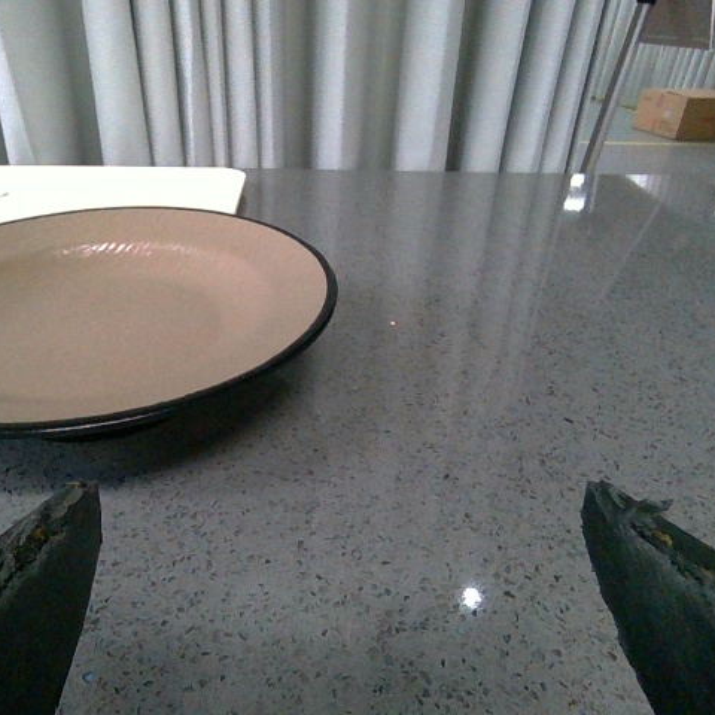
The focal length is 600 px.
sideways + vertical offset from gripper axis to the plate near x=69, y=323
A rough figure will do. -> It's 12 centimetres left and 6 centimetres down.
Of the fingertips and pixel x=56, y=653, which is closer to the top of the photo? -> The fingertips are closer to the top edge than pixel x=56, y=653.
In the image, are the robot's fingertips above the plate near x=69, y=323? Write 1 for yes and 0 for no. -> 0.
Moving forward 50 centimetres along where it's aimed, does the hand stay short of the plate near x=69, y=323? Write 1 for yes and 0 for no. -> 0
